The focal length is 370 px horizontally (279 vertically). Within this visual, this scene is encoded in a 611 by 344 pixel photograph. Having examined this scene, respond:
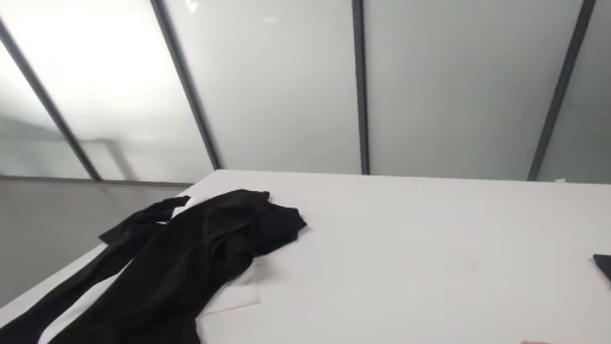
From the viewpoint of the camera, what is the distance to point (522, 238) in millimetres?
654

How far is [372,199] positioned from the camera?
0.94m

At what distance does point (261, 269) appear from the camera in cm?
67.2

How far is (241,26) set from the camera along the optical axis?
6.793 ft

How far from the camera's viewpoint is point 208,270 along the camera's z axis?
60.7cm

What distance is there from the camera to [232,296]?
0.61 meters

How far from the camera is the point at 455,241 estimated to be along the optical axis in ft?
2.20

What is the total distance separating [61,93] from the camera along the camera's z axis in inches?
107.93

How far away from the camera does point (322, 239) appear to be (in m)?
0.74
